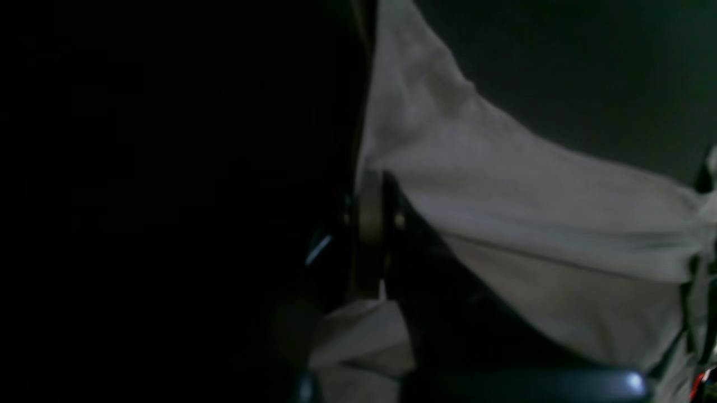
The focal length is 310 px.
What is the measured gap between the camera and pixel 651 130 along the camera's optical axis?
0.775ft

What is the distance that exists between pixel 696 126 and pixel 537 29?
8.14 inches

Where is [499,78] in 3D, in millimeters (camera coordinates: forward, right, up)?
(181, 81, 75)

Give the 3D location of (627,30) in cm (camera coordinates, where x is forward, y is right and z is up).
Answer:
(21.1, 18.5, 12.3)

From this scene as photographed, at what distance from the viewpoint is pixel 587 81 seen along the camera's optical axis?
0.677 feet

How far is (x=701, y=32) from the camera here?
24.3 cm

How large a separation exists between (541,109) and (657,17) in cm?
13.3

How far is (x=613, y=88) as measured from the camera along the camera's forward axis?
0.216 metres

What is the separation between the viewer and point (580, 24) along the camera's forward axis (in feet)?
0.640

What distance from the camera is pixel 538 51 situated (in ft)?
0.612

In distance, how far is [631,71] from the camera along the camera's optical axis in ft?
0.721

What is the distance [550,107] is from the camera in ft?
0.643

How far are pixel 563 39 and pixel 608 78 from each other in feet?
0.173

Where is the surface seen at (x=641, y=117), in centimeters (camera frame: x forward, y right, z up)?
(23.2, 21.4, 6.7)

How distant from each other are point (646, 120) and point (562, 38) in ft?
0.364

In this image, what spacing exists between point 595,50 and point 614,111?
0.048 m

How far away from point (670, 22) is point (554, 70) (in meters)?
0.128

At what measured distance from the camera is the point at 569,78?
20.0 cm
